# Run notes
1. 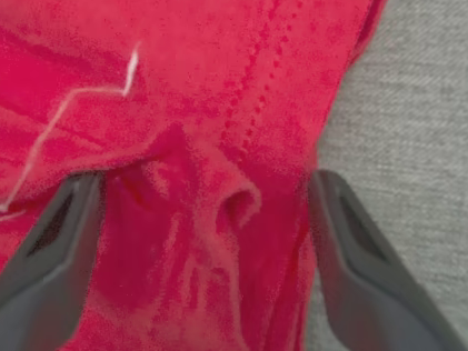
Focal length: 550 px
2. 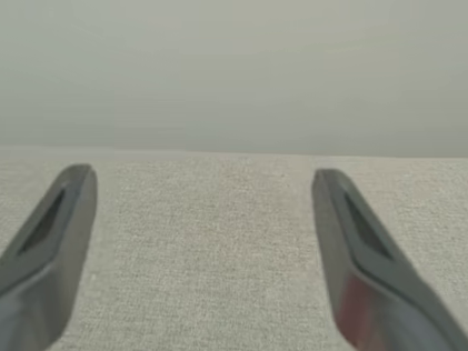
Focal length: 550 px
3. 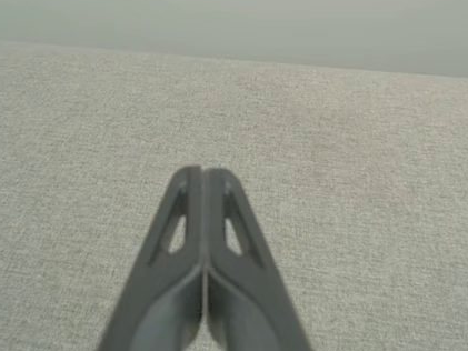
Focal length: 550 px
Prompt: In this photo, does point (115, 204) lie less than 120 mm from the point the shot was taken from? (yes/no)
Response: No

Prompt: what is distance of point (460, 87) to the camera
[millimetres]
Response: Its depth is about 451 mm.

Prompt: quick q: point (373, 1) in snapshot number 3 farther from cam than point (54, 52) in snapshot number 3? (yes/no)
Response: Yes

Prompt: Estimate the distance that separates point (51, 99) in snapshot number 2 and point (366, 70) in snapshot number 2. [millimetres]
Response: I'd say 408 mm.

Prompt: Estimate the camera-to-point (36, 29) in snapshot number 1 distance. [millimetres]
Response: Approximately 114 mm.

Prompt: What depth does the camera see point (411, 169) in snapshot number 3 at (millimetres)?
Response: I'd say 342 mm.

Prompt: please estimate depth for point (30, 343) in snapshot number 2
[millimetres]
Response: Looks like 78 mm.

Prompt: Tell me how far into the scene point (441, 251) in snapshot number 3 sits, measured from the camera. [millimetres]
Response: Roughly 290 mm from the viewpoint.

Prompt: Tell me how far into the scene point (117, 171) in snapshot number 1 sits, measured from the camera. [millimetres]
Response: Close to 112 mm.

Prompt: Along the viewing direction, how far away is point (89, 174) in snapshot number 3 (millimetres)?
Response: Its depth is about 314 mm.

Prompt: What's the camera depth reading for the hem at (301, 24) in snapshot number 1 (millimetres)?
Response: The depth is 105 mm.

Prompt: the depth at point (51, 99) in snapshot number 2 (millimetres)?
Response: About 720 mm.

